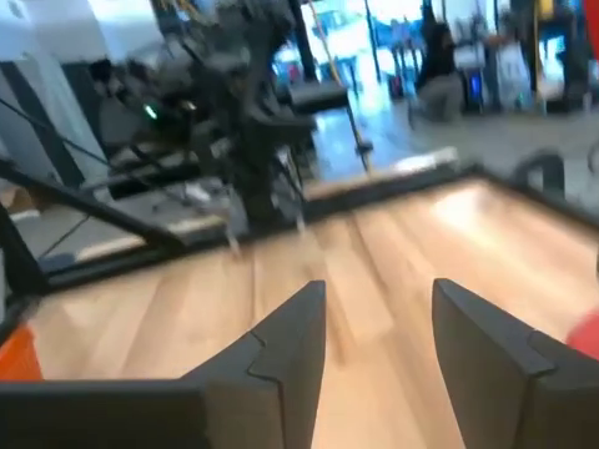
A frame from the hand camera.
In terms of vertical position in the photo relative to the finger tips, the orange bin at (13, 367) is further down.
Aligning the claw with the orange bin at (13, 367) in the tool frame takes 30.0 cm left and 18.2 cm down.
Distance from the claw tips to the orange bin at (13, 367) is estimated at 39.8 cm.
